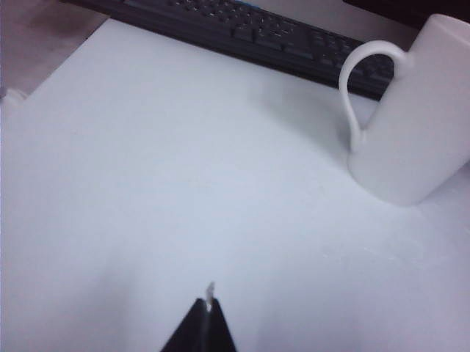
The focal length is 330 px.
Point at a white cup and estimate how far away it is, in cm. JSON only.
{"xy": [418, 117], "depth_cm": 22.4}
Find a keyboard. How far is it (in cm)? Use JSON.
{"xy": [242, 33], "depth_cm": 36.6}
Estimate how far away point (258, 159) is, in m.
0.26
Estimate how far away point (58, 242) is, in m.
0.16
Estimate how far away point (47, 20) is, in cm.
40.6
